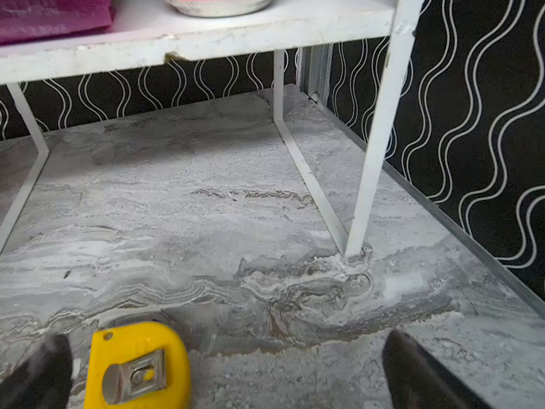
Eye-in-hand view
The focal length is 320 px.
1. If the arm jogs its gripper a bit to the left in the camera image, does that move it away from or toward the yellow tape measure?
toward
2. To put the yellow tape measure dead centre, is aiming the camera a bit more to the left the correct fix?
yes
